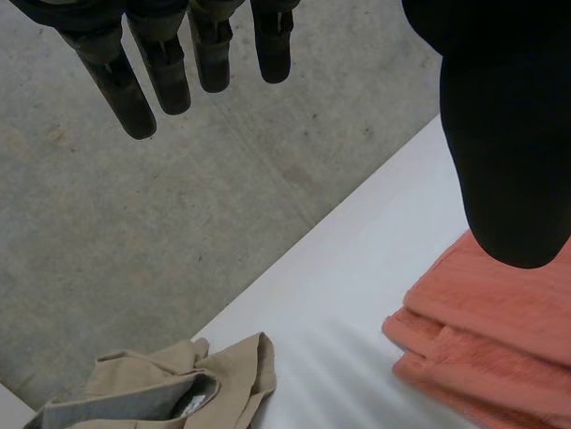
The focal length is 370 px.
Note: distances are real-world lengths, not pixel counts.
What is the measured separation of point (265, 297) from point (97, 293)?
292mm

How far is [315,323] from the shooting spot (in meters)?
0.417

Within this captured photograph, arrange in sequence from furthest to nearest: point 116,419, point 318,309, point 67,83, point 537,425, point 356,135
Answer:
point 356,135
point 67,83
point 318,309
point 116,419
point 537,425

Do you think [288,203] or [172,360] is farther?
[288,203]

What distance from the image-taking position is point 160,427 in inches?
13.25

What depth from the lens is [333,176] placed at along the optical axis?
0.745 meters

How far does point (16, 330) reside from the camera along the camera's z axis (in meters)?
0.587

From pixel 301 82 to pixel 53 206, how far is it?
19.30 inches

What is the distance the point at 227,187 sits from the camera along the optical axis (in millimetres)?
681

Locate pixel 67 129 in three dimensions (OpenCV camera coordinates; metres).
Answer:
(-0.356, -0.139, 0.598)

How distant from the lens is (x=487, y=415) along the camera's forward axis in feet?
0.708

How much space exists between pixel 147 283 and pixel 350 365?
1.443ft

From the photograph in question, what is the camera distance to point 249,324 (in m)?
0.540

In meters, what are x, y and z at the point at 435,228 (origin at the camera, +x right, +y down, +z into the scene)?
(0.170, 0.016, 0.416)

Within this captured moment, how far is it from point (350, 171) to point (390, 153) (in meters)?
0.102

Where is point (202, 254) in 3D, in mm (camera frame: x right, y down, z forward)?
(-153, 74, 672)

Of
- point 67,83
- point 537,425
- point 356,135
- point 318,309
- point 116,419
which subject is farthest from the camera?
point 356,135

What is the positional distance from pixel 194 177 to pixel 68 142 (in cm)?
20.8

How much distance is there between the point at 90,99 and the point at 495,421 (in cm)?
67.1

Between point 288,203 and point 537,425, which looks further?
point 288,203

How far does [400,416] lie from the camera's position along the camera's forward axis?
0.826 feet

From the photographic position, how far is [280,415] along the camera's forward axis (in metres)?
0.327

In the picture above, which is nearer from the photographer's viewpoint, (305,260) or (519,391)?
(519,391)
